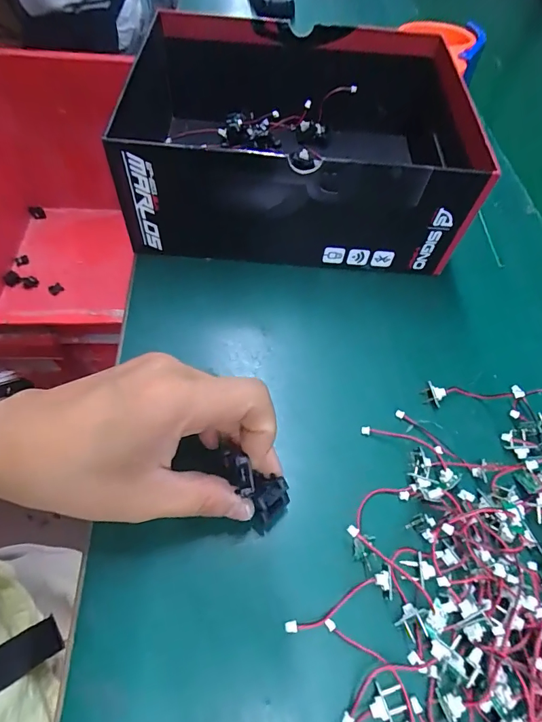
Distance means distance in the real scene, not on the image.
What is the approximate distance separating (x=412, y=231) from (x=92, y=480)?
253 millimetres

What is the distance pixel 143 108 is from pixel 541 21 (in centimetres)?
140.5

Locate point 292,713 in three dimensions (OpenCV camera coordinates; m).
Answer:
(0.009, 0.153, 0.181)

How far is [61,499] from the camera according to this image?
0.17 m

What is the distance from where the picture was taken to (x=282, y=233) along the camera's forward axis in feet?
0.96

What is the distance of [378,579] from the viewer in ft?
0.67

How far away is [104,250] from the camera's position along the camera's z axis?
2.773 feet

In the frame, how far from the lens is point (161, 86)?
37.6 centimetres

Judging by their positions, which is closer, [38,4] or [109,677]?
[109,677]

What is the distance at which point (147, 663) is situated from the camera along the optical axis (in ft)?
0.60

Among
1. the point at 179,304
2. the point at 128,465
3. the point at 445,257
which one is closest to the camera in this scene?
the point at 128,465

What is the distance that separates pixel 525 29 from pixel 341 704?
1.71 m

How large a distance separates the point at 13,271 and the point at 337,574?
0.81 metres

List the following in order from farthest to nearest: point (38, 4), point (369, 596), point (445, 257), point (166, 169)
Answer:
point (38, 4) > point (445, 257) > point (166, 169) > point (369, 596)

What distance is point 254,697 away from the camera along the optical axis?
7.22 inches

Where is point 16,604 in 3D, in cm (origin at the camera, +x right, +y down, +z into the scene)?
(-19.0, 18.1, 30.8)

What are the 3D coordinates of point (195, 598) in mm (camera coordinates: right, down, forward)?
(-36, 115, 200)

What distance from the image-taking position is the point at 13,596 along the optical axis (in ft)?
1.03

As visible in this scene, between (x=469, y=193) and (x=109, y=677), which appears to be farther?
(x=469, y=193)

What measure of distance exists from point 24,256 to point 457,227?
834 millimetres

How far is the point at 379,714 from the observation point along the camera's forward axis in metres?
0.18

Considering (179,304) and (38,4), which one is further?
(38,4)

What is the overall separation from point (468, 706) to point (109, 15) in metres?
1.16
